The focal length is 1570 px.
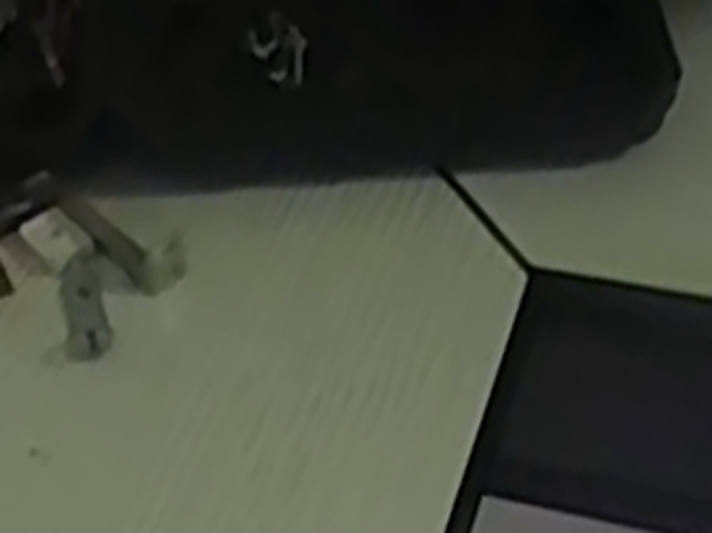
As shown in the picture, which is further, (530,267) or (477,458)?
(530,267)

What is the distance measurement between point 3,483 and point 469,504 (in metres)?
0.12

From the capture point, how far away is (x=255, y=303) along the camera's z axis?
0.45 meters

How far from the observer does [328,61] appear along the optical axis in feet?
1.68

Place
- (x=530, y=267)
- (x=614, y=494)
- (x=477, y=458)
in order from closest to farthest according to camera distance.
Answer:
(x=477, y=458), (x=530, y=267), (x=614, y=494)

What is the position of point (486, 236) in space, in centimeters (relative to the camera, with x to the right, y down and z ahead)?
(3.7, -0.9, 46.3)

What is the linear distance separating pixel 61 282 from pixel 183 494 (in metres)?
0.09

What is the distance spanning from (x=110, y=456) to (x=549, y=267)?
0.447 ft

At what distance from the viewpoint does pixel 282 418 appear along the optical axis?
0.41 m

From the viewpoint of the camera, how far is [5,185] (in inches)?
18.57

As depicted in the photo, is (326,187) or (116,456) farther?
(326,187)

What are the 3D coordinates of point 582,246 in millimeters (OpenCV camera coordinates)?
(63, -6, 452)

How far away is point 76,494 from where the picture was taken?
400 millimetres

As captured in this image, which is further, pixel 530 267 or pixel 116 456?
pixel 530 267

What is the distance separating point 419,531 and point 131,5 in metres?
0.23

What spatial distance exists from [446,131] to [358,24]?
1.93 inches

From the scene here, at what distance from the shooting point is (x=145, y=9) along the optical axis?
0.52 m

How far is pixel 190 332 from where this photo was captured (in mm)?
439

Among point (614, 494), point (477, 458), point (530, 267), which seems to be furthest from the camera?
point (614, 494)

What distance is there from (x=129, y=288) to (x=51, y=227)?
3.5cm

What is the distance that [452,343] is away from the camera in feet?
1.42

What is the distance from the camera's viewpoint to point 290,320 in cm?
44.5

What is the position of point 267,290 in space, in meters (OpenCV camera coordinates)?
(-0.025, 0.007, 0.452)
